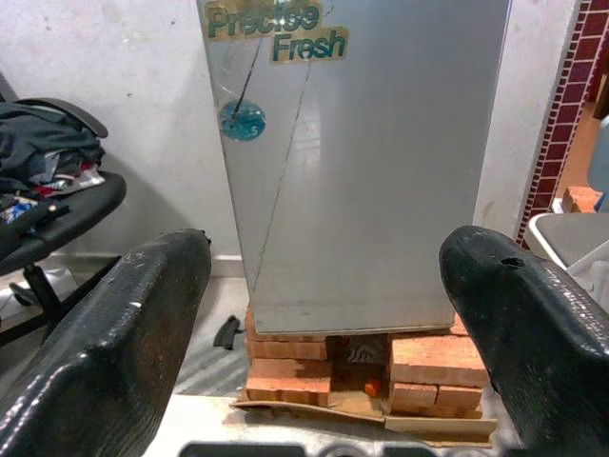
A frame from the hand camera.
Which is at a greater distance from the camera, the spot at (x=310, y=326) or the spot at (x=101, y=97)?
the spot at (x=101, y=97)
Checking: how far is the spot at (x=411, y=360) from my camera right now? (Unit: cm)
82.3 centimeters
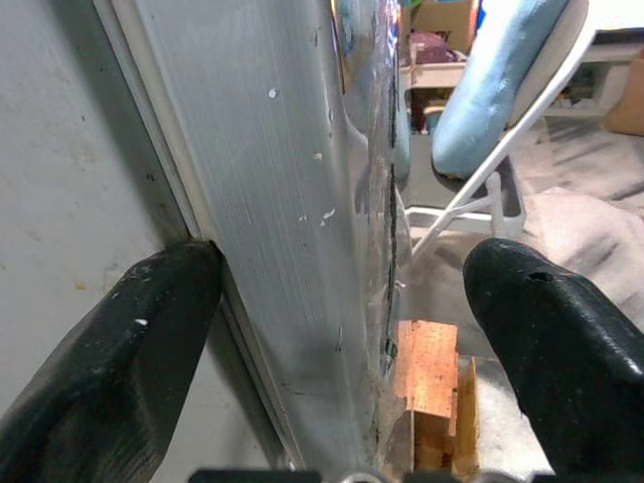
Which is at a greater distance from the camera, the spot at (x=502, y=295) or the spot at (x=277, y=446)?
the spot at (x=277, y=446)
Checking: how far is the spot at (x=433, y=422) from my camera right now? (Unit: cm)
69.9 centimeters
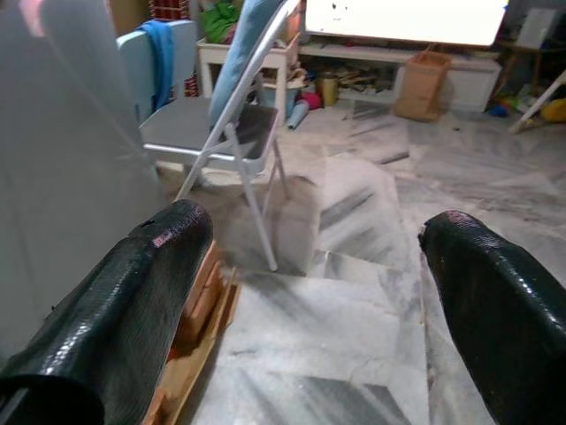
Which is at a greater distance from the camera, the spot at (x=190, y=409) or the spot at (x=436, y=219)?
the spot at (x=190, y=409)
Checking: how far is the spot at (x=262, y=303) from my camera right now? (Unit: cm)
104.3 centimeters
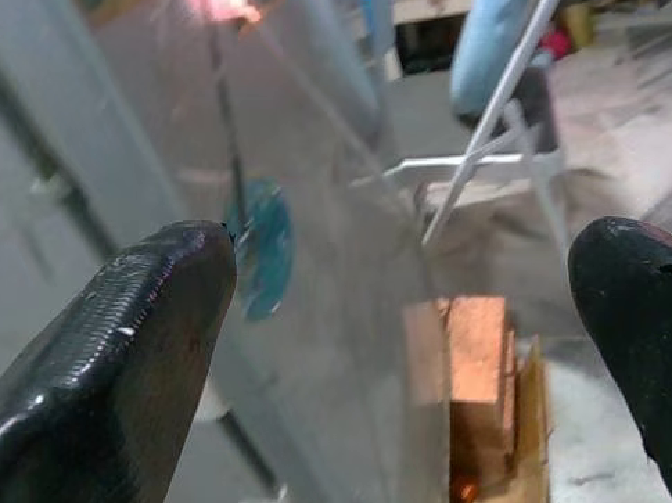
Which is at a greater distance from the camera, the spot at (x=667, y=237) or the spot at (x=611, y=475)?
the spot at (x=611, y=475)
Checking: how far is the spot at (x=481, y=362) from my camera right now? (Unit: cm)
82.7 centimeters
